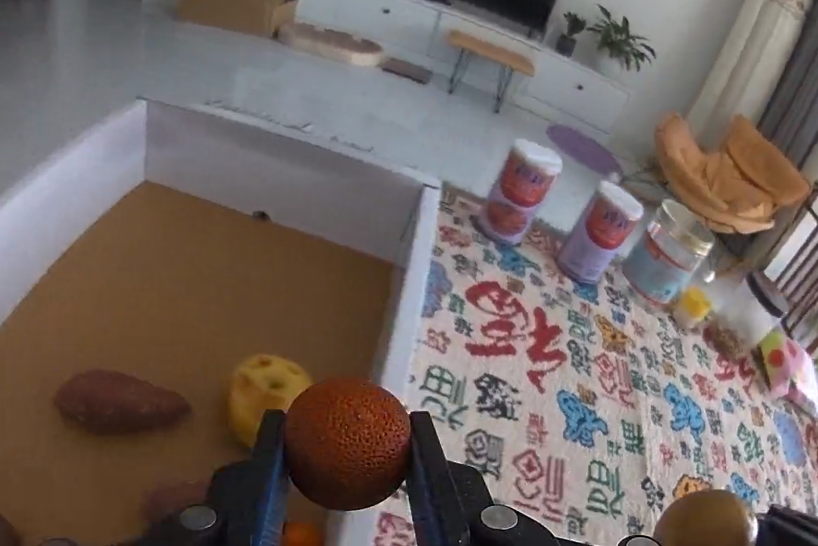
<question>With fake shallow focus locked on the nearest part of the scene, which of the yellow fruit near (x=264, y=382) or the orange fruit near (x=347, y=431) would look crisper?</question>
<answer>The orange fruit</answer>
<question>If a robot cleared objects in order of distance from the camera, nearest first, would the orange fruit near (x=347, y=431) be cleared before the yellow fruit near (x=264, y=382)?</question>
<answer>Yes</answer>
